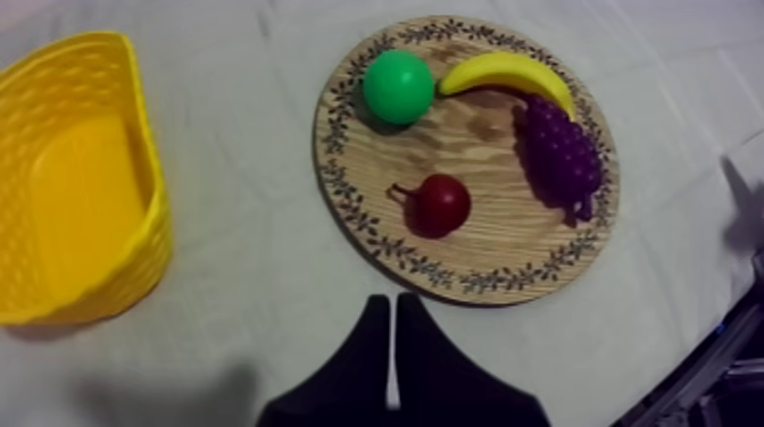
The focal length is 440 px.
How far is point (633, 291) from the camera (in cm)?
40.3
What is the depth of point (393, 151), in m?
0.414
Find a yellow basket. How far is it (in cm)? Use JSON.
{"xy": [79, 216], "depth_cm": 34.6}
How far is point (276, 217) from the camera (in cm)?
37.8
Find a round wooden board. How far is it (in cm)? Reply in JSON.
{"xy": [489, 244], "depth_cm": 39.2}
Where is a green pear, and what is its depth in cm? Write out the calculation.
Position in the image: (398, 86)
Edge pixels: (363, 88), (434, 88)
Span in pixels = 434 − 363 = 71 px
Physical span ≈ 6.4 cm
Depth = focal length × physical span ÷ span in pixels = 440 × 6.4 ÷ 71 = 39.7 cm
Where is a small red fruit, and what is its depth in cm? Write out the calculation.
Position in the image: (441, 204)
Edge pixels: (427, 177), (446, 235)
Span in pixels = √((446 − 427)² + (235 − 177)²) = 61 px
Physical span ≈ 5.2 cm
Depth = focal length × physical span ÷ span in pixels = 440 × 5.2 ÷ 61 = 37.5 cm
